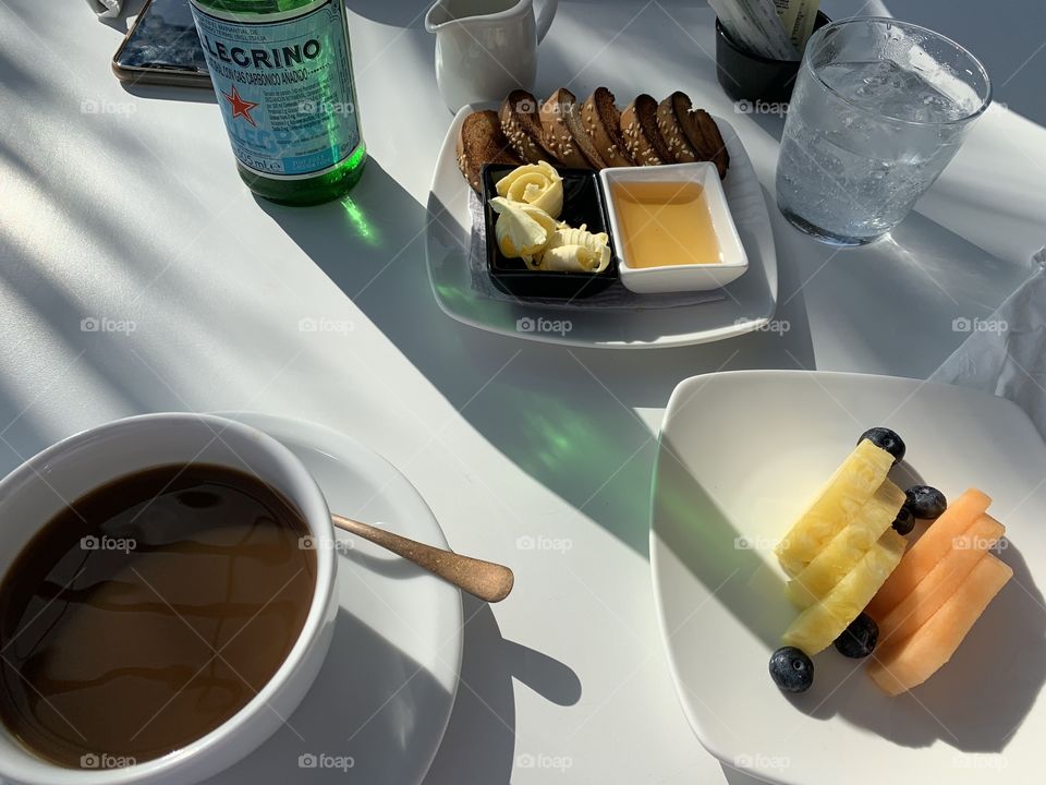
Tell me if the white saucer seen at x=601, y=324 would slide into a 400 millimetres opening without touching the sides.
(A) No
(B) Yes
(B) Yes
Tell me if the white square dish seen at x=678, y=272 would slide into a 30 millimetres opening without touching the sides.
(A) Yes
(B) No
(B) No
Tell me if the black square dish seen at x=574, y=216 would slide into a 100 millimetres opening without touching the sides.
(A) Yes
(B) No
(A) Yes
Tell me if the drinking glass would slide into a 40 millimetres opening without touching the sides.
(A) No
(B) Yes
(A) No
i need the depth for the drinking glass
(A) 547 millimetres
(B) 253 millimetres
(A) 547 millimetres
